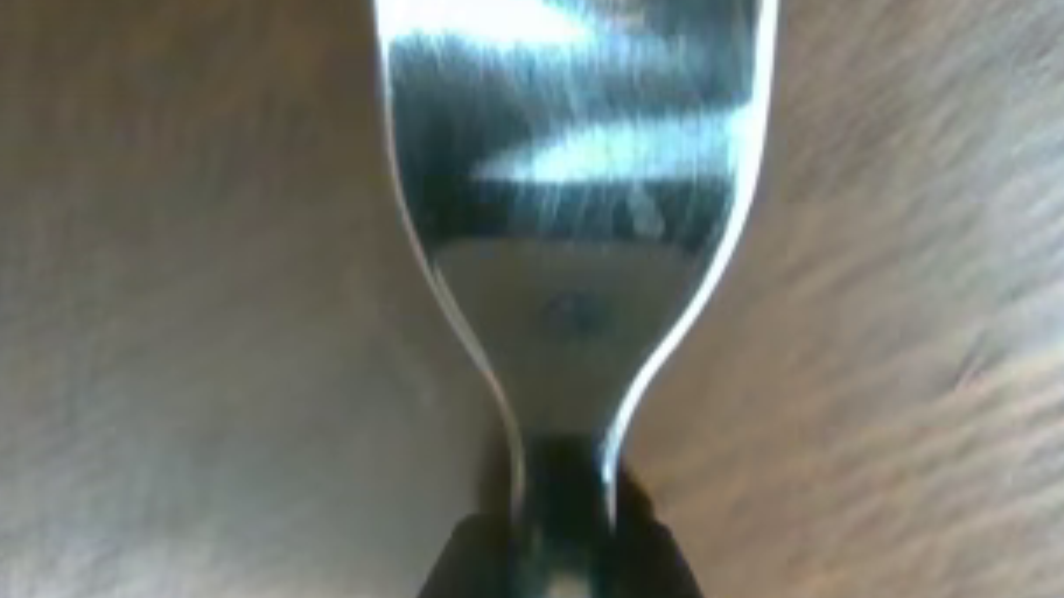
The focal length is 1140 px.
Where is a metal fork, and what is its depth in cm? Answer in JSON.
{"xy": [575, 22], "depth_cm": 7.2}
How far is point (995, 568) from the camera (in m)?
0.093
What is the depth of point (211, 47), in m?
0.078
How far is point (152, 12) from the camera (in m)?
0.077
